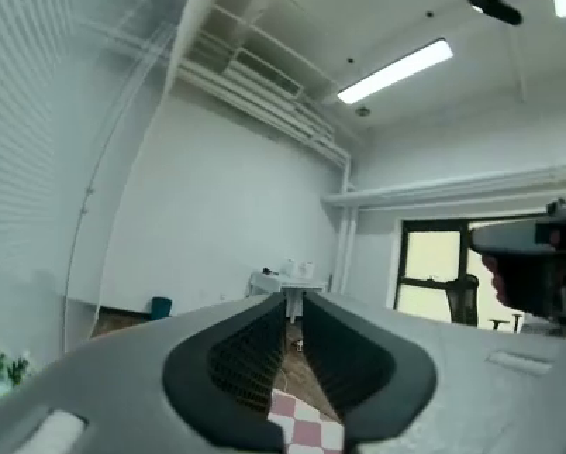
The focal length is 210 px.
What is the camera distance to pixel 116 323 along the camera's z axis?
6.021ft

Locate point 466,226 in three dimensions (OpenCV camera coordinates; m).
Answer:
(2.405, 0.075, 2.256)

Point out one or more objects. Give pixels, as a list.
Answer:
- window (434, 275)

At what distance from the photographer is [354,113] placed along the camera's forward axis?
303.4cm

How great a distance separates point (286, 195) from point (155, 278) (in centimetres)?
208.3

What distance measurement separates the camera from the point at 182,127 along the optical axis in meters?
2.31

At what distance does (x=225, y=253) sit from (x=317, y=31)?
9.530 feet

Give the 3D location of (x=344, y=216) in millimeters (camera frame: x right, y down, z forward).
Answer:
(1058, -169, 3582)

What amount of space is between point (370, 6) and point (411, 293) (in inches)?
140.89

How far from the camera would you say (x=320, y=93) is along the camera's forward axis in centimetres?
271.8

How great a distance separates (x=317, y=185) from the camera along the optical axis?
3603 mm

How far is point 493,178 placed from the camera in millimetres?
1497

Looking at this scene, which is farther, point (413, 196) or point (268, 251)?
point (268, 251)

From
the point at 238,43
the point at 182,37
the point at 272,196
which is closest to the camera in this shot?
the point at 182,37

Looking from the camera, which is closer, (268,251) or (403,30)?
(403,30)

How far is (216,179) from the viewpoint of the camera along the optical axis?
2593 mm

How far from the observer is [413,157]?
2740 millimetres

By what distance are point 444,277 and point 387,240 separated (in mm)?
968
